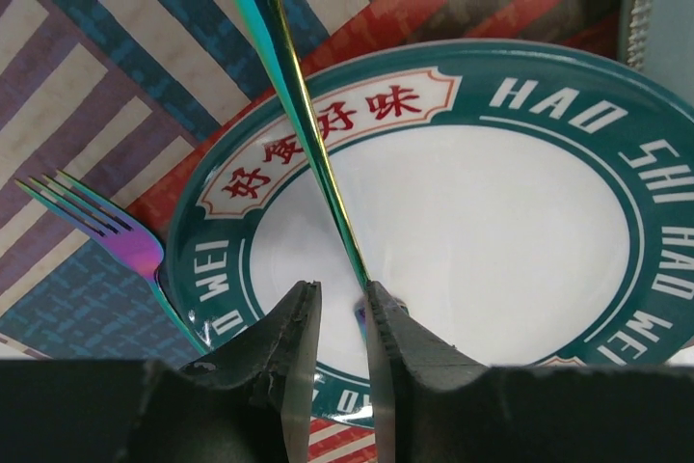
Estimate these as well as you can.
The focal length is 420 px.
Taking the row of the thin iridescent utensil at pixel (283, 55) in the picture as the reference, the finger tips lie below it.
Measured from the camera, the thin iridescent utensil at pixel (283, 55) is 0.100 m away.
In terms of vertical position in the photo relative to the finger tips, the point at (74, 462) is further down.
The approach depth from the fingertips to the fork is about 0.025 m.
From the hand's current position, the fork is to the left.
